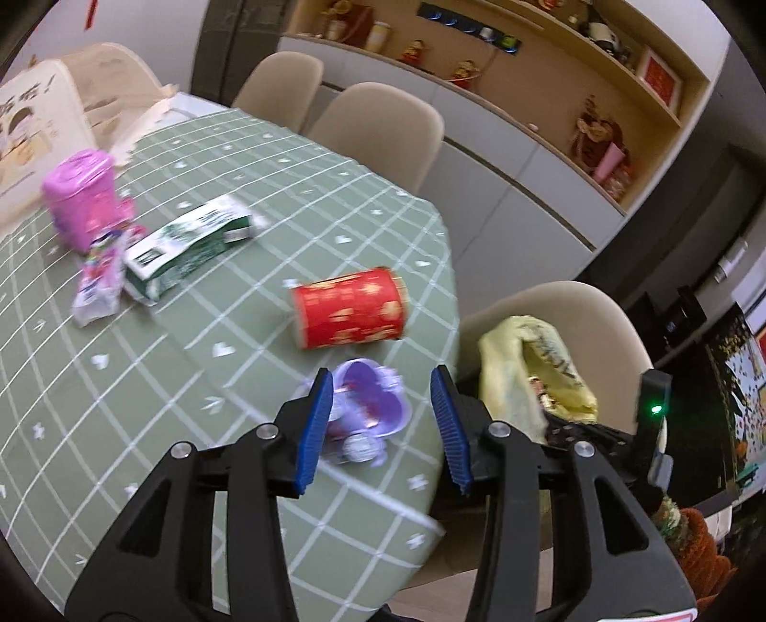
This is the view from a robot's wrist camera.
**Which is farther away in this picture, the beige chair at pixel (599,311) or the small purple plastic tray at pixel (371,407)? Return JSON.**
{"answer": "beige chair"}

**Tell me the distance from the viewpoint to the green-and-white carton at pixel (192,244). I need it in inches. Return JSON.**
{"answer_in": 8.9}

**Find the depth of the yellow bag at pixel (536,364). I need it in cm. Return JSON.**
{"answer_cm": 32.7}

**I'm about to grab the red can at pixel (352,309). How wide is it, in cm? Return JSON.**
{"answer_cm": 5.7}

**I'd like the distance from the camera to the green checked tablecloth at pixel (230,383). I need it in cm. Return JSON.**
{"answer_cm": 20.3}

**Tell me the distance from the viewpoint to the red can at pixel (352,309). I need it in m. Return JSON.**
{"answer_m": 0.225}

